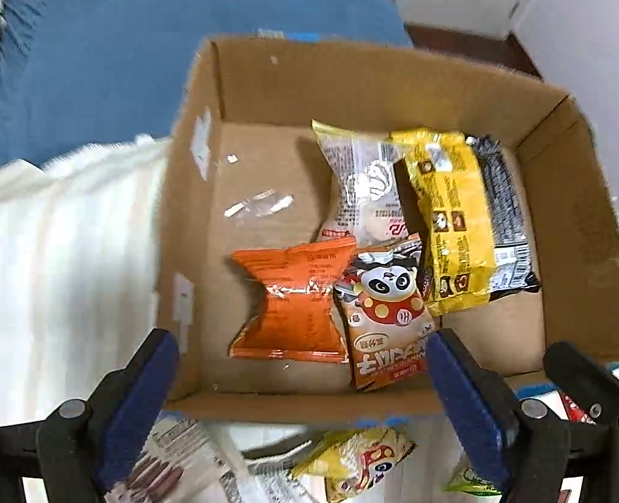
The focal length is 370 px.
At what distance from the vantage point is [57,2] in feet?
2.159

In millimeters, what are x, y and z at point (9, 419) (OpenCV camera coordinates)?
(-225, 133, 193)

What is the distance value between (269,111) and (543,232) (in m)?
0.268

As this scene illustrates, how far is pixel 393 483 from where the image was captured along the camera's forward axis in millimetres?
238

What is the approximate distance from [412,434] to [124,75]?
0.782 metres

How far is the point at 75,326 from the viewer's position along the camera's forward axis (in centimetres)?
23.1

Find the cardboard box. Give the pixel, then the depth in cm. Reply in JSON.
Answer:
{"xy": [593, 207], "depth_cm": 23.8}

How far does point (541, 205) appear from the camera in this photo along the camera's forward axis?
300 millimetres

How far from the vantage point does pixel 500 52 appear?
1.877 metres

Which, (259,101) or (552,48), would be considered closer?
(259,101)

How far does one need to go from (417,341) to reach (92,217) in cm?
25.4

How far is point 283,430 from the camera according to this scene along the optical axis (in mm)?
241

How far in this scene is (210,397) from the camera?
0.217 meters

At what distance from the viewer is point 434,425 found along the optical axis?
10.05 inches

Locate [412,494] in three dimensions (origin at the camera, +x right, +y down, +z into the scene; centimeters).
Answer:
(8.1, 18.9, 23.7)

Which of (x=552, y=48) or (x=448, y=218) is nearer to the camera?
(x=448, y=218)

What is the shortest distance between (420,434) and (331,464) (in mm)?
78

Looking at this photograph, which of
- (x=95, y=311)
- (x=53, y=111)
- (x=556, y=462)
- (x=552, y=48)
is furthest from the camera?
(x=552, y=48)
